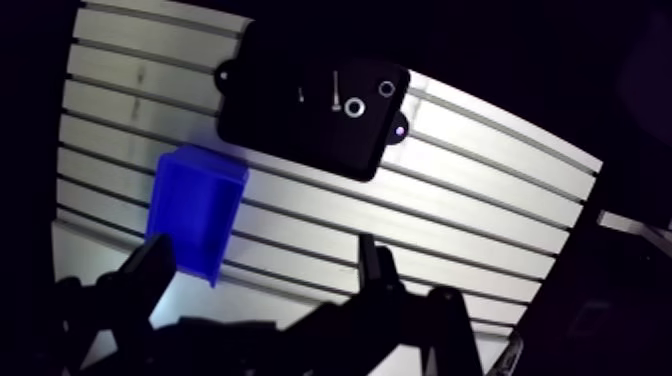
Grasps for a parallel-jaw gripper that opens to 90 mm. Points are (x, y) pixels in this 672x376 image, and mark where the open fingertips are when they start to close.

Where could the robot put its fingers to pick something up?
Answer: [[205, 181], [220, 143]]

